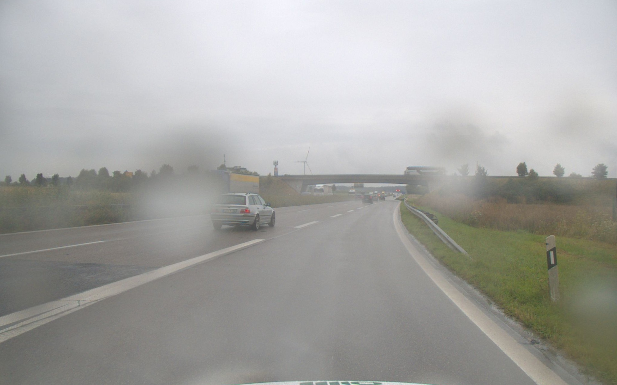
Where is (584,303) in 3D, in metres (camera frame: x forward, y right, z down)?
(7.15, 3.74, 1.50)

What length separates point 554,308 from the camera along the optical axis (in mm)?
7080

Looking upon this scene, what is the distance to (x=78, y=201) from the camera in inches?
898

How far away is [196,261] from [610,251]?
39.4ft

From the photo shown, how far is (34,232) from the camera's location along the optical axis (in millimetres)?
17285

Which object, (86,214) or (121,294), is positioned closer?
(121,294)

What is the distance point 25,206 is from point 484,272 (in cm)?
1618

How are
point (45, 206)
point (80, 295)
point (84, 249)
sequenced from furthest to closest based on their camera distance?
1. point (45, 206)
2. point (84, 249)
3. point (80, 295)

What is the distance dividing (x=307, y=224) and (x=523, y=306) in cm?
1772

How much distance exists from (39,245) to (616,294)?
509 inches

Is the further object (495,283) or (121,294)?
(495,283)

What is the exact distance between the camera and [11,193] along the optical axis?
59.8 feet

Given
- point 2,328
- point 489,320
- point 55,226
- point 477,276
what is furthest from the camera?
point 55,226

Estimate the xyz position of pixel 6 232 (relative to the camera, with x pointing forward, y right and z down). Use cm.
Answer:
(1650, -976, 131)

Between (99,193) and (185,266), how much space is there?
16.2 metres

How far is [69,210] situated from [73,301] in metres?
14.7

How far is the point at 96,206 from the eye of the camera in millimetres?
22052

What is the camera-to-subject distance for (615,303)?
25.8 ft

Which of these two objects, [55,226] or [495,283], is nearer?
[495,283]

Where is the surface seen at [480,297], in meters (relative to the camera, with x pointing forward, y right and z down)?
(8.05, 2.59, 1.60)

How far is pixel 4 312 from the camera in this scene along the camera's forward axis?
6026mm

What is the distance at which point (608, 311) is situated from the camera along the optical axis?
277 inches

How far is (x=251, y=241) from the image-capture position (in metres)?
15.5
